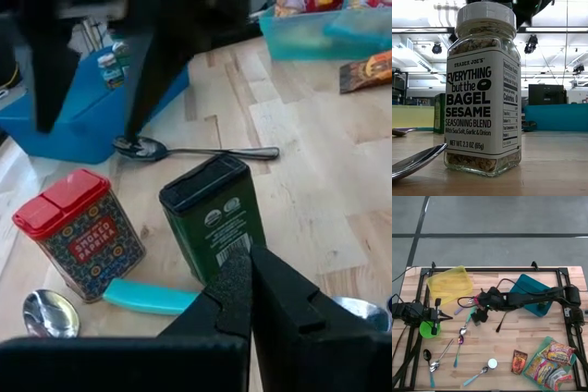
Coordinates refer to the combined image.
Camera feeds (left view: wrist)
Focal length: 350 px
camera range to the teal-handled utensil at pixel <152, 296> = 0.254 m
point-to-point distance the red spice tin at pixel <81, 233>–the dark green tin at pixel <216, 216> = 0.101 m
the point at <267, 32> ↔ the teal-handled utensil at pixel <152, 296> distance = 0.465 m
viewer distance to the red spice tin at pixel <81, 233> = 0.255 m
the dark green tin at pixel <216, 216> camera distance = 0.224 m
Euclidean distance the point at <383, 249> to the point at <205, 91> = 0.388 m
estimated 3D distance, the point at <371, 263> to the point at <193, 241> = 0.123 m
